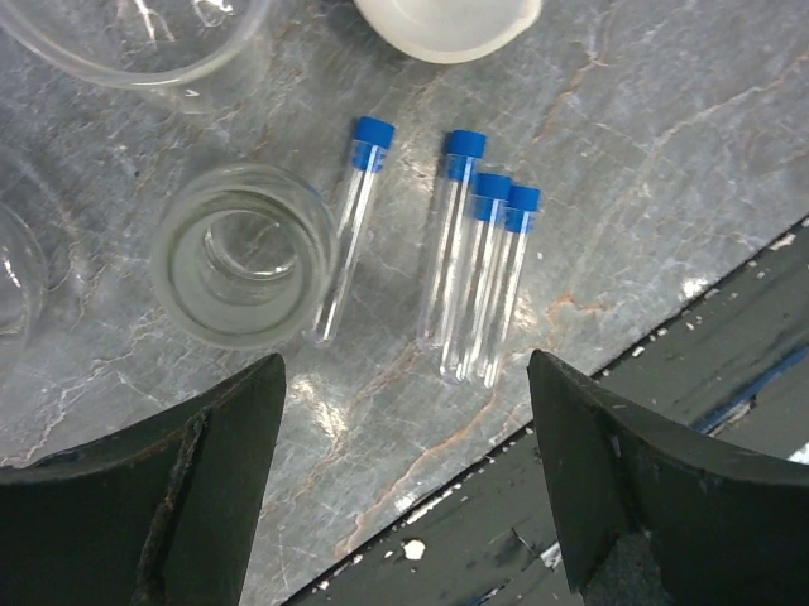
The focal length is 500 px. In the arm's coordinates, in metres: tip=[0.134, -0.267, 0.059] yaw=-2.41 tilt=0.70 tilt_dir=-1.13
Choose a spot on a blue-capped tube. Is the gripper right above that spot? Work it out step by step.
Blue-capped tube: pixel (374, 133)
Spot straight below the gripper: (378, 327)
Gap right in the image ≈ -0.002 m
Gap up in the image ≈ 0.072 m
Image right, in the arm's axes = (cos(yaw), sin(yaw)) = (cos(-2.41), sin(-2.41)) = (-0.744, -0.668)
Image up, in the arm's axes = (-sin(yaw), cos(yaw)) = (0.668, -0.744)
Move = gap right × image right + gap up × image up = -0.002 × (-0.744, -0.668) + 0.072 × (0.668, -0.744) = (0.050, -0.052) m
New position = tip + move = (0.134, -0.267) + (0.050, -0.052) = (0.184, -0.319) m
Length of the move = √(0.050² + (-0.052)²) = 0.072 m
Lined up (within 0.02 m)? 0.072 ≥ 0.02, so no
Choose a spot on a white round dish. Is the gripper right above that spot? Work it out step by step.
White round dish: pixel (431, 30)
Spot straight below the gripper: (378, 327)
Gap right in the image ≈ 0.016 m
Gap up in the image ≈ 0.103 m
Image right, in the arm's axes = (cos(yaw), sin(yaw)) = (cos(-2.41), sin(-2.41)) = (-0.744, -0.668)
Image up, in the arm's axes = (-sin(yaw), cos(yaw)) = (0.668, -0.744)
Move = gap right × image right + gap up × image up = 0.016 × (-0.744, -0.668) + 0.103 × (0.668, -0.744) = (0.057, -0.087) m
New position = tip + move = (0.134, -0.267) + (0.057, -0.087) = (0.191, -0.354) m
Length of the move = √(0.057² + (-0.087)²) = 0.104 m
Lined up (within 0.02 m)? 0.104 ≥ 0.02, so no
